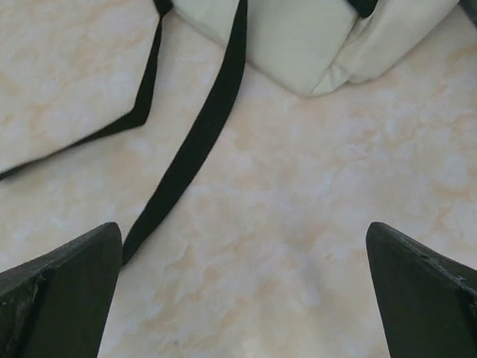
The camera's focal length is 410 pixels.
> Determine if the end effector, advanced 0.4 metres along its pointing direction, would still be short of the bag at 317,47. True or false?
false
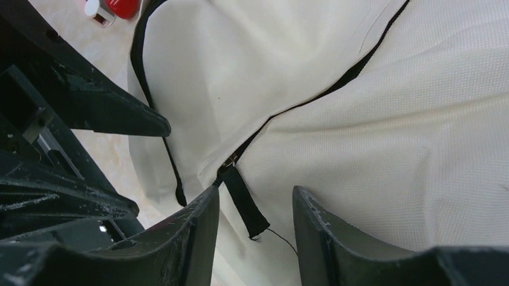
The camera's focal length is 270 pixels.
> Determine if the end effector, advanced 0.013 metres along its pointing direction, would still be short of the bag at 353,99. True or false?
true
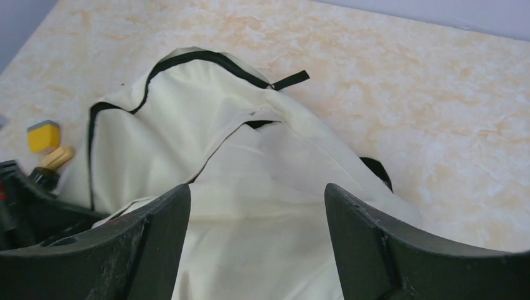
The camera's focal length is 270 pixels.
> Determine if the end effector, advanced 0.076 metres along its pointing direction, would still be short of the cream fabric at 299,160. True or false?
true
